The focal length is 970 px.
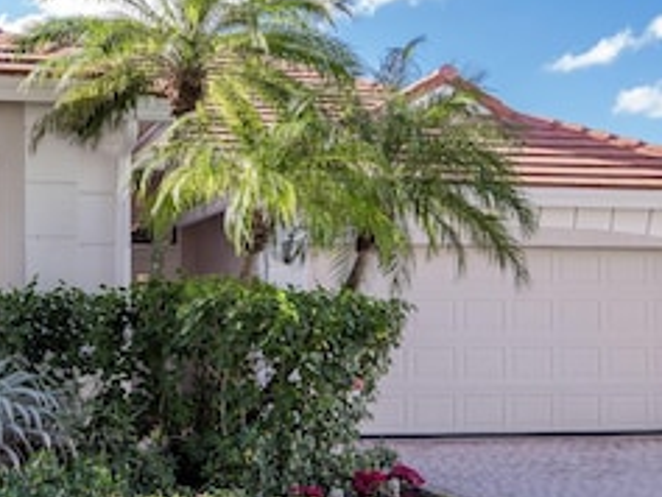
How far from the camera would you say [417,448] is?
1122 centimetres

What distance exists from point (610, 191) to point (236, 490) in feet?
24.3

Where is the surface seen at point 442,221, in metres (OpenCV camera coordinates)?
(0.92, -0.22, 8.88)

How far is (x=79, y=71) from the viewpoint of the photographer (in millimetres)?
7887

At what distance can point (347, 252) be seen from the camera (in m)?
9.72

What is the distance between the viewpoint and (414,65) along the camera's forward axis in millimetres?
9151

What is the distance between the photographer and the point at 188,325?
634cm

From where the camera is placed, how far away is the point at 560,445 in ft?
38.7

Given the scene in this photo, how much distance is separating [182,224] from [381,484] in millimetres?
7825

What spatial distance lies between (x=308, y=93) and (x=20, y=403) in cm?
376

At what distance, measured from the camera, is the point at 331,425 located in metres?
6.91

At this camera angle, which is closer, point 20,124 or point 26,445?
point 26,445

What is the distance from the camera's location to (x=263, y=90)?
882 cm

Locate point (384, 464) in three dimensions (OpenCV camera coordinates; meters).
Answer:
(0.40, 1.75, 7.95)

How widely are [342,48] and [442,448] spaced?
4.72 m

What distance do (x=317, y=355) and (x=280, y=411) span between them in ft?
1.51

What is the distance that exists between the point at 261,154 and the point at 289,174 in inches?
10.2

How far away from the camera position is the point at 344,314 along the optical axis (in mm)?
6753

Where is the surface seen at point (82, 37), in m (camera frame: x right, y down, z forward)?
(-2.14, -1.83, 8.24)
